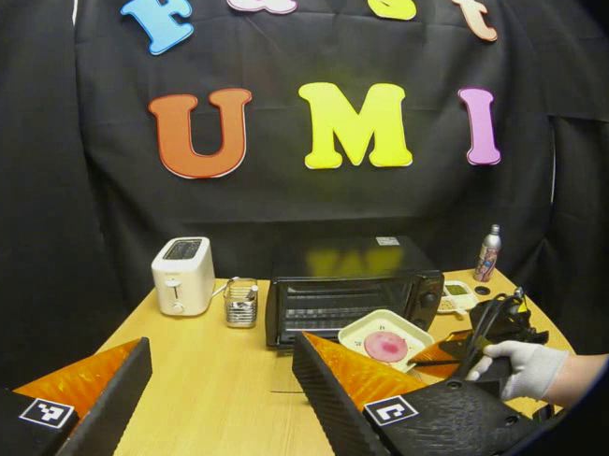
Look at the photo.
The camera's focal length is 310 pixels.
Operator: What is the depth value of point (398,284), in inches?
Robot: Looks like 19.7 in.
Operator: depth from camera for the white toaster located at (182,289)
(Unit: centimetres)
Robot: Around 60.2 cm.
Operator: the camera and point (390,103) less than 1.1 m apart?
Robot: Yep
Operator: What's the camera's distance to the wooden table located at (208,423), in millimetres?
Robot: The wooden table located at (208,423) sits about 349 mm away.
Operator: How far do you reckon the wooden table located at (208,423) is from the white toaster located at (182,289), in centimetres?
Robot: Just about 34.5 cm.
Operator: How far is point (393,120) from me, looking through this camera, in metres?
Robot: Roughly 0.837 m.
